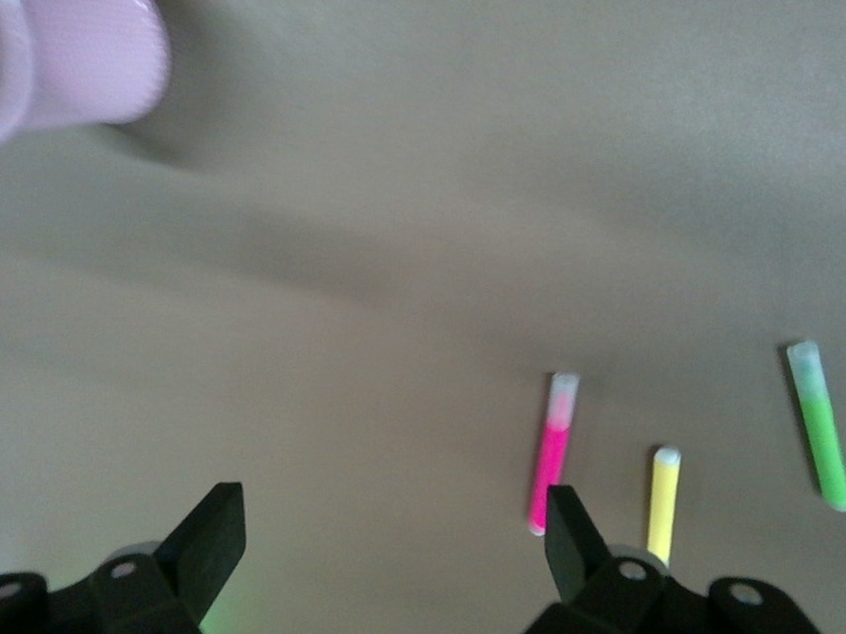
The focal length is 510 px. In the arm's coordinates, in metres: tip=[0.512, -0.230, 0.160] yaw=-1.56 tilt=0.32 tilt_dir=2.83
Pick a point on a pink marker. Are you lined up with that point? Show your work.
Pink marker: pixel (565, 383)
Where the gripper would land: (436, 324)
Gap right in the image ≈ 0.082 m
Gap up in the image ≈ -0.039 m
Image right, in the arm's axes = (cos(yaw), sin(yaw)) = (cos(-1.56), sin(-1.56)) = (0.011, -1.000)
Image up, in the arm's axes = (-sin(yaw), cos(yaw)) = (1.000, 0.011)
Move = gap right * image right + gap up * image up = 0.082 * (0.011, -1.000) + (-0.039) * (1.000, 0.011) = (-0.038, -0.082) m
Target = tip + move = (0.512, -0.230) + (-0.038, -0.082) = (0.474, -0.312) m
Length of the move = sqrt((-0.038)^2 + (-0.082)^2) = 0.090 m
Lined up (within 0.02 m)? 0.090 >= 0.02, so no
